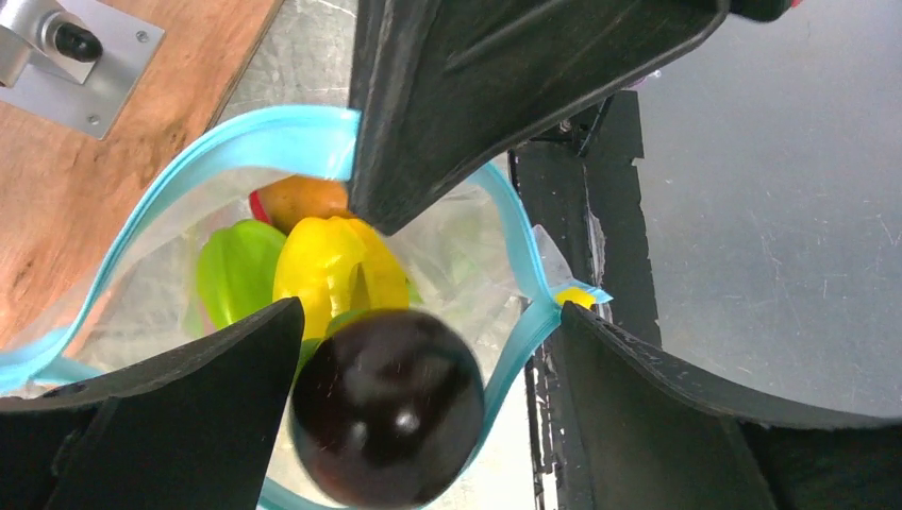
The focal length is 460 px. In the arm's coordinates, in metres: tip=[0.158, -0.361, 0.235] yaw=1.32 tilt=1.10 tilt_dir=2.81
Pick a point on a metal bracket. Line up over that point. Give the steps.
Metal bracket: pixel (70, 90)
Going straight down, the gripper lands at: (431, 311)
Gap right in the picture ≈ -0.251 m
Gap up in the picture ≈ 0.174 m
Picture right, in the arm's axes = (cos(yaw), sin(yaw)) = (cos(1.32), sin(1.32)) = (0.248, 0.969)
Picture up, in the arm's axes = (-sin(yaw), cos(yaw)) = (-0.969, 0.248)
Move = gap right × picture right + gap up × picture up = -0.251 × (0.248, 0.969) + 0.174 × (-0.969, 0.248) = (-0.231, -0.200) m
Goal = tip + move = (0.158, -0.361) + (-0.231, -0.200) = (-0.073, -0.561) m
Distance to move = √((-0.231)² + (-0.200)²) = 0.306 m
Already lined up (within 0.02 m)? 0.306 ≥ 0.02, so no
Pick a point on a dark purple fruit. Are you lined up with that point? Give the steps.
Dark purple fruit: pixel (386, 397)
Going straight down, the gripper lands at: (431, 311)
Gap right in the picture ≈ -0.014 m
Gap up in the picture ≈ -0.025 m
Picture right, in the arm's axes = (cos(yaw), sin(yaw)) = (cos(1.32), sin(1.32)) = (0.248, 0.969)
Picture up, in the arm's axes = (-sin(yaw), cos(yaw)) = (-0.969, 0.248)
Move = gap right × picture right + gap up × picture up = -0.014 × (0.248, 0.969) + (-0.025) × (-0.969, 0.248) = (0.021, -0.020) m
Goal = tip + move = (0.158, -0.361) + (0.021, -0.020) = (0.179, -0.381) m
Distance to move = √(0.021² + (-0.020)²) = 0.029 m
Lined up (within 0.02 m)? 0.029 ≥ 0.02, so no
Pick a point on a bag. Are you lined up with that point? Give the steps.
Bag: pixel (483, 265)
Going straight down, the gripper lands at: (431, 311)
Gap right in the picture ≈ 0.064 m
Gap up in the picture ≈ 0.058 m
Picture right, in the arm's axes = (cos(yaw), sin(yaw)) = (cos(1.32), sin(1.32)) = (0.248, 0.969)
Picture up, in the arm's axes = (-sin(yaw), cos(yaw)) = (-0.969, 0.248)
Move = gap right × picture right + gap up × picture up = 0.064 × (0.248, 0.969) + 0.058 × (-0.969, 0.248) = (-0.040, 0.076) m
Goal = tip + move = (0.158, -0.361) + (-0.040, 0.076) = (0.118, -0.285) m
Distance to move = √((-0.040)² + 0.076²) = 0.086 m
Lined up (within 0.02 m)? 0.086 ≥ 0.02, so no
